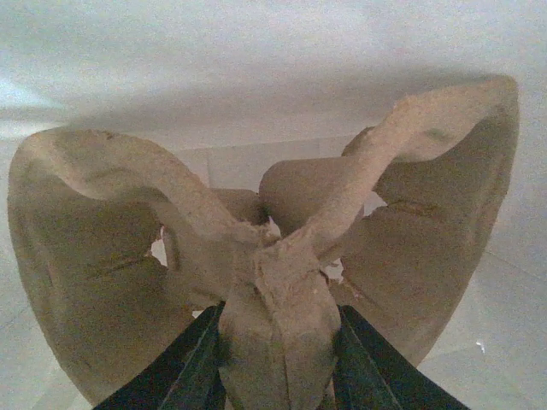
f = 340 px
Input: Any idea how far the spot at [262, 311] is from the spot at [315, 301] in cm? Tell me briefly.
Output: 1.3 centimetres or so.
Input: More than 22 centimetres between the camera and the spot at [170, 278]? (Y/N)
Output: N.
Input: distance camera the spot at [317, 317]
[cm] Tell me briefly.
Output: Close to 7.9 centimetres.
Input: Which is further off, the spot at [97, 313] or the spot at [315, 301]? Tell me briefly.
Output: The spot at [97, 313].
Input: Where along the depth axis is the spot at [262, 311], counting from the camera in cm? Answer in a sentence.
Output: It's roughly 7.6 centimetres from the lens.
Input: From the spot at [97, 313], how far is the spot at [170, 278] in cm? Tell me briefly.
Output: About 3.0 centimetres apart.
